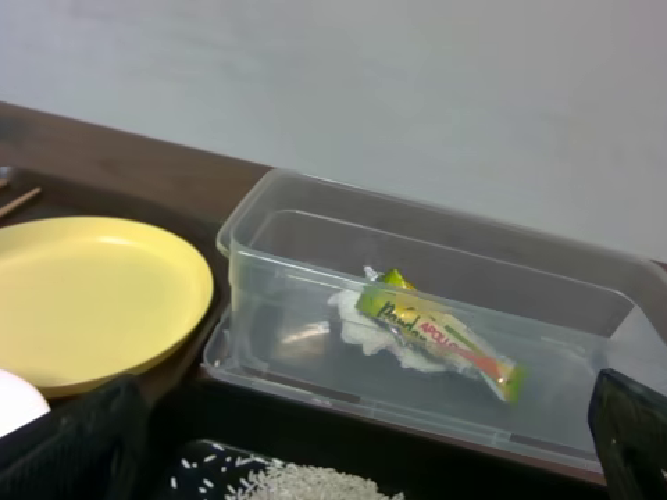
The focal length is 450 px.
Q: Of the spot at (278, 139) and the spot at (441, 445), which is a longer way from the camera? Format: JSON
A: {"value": "spot at (278, 139)"}
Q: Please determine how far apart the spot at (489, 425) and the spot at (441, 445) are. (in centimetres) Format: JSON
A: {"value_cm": 8.0}
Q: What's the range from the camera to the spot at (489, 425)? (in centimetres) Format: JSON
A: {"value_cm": 30.4}
